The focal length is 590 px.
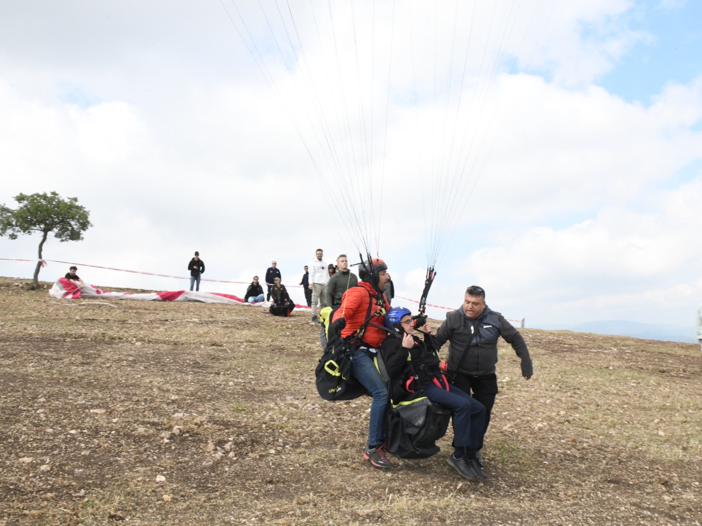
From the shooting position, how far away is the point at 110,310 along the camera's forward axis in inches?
678

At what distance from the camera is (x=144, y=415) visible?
7.52 meters

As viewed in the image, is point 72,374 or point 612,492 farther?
point 72,374

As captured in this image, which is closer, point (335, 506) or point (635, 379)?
point (335, 506)

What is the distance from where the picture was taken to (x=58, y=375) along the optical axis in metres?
8.89

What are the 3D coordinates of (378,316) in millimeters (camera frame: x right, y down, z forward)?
(298, 583, 6364)

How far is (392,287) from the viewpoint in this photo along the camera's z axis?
37.7 ft

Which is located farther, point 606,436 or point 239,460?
point 606,436

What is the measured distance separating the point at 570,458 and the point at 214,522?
4.59m

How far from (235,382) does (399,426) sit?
416 centimetres

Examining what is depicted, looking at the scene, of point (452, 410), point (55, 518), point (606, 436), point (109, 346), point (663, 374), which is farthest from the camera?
point (663, 374)

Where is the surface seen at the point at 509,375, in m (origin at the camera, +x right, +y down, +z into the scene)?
(3.20, 2.27, 11.72)

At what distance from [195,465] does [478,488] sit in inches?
117

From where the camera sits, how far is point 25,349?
10.4 metres

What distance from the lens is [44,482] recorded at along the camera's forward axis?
545cm

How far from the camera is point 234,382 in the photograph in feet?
31.7

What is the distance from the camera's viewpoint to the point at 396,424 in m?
6.27

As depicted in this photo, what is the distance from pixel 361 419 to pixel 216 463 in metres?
2.44

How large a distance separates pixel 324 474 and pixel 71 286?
53.1 feet

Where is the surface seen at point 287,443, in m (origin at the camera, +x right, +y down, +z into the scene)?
(-0.76, 2.17, 7.10)

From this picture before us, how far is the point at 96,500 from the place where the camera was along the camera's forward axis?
5.18 metres

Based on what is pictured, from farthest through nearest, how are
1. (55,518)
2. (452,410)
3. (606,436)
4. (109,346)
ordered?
(109,346) → (606,436) → (452,410) → (55,518)

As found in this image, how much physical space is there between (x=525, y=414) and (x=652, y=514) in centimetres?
351
